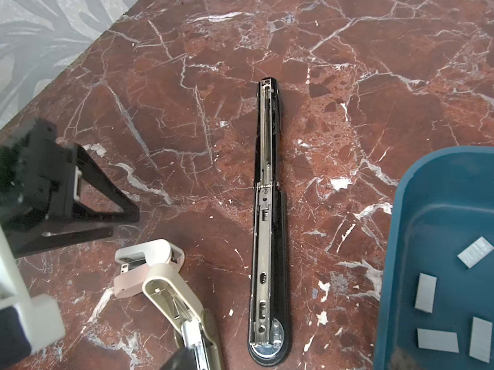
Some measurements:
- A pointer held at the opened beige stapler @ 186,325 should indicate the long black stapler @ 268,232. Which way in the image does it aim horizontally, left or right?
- right
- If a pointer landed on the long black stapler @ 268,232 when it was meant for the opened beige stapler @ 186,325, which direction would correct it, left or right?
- left
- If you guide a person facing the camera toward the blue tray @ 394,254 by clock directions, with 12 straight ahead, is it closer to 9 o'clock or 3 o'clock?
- 9 o'clock
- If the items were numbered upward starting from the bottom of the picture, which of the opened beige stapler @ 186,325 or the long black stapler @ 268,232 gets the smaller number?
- the opened beige stapler
